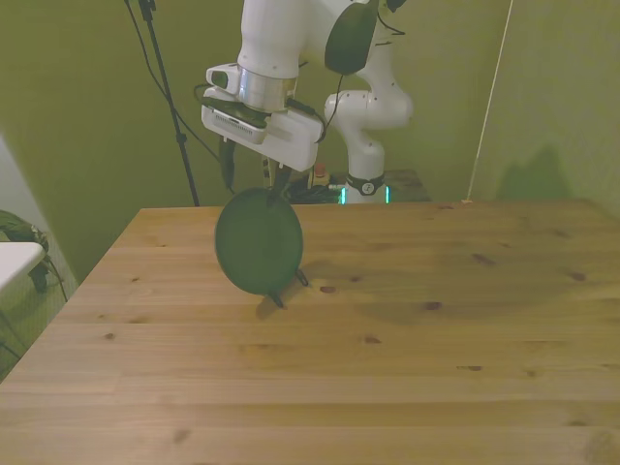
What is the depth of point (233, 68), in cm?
53.4
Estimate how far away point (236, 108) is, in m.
0.574
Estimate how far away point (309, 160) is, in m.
0.567
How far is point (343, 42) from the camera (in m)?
0.520
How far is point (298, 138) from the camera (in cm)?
54.5
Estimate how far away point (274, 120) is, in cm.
55.0
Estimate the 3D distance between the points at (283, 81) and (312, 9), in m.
0.111
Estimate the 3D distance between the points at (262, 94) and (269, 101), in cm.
1.4
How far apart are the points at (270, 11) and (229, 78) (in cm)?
11.5
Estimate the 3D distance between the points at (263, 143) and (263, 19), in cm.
17.3
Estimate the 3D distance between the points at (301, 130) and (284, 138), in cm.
3.5
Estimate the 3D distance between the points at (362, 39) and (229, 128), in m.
0.238
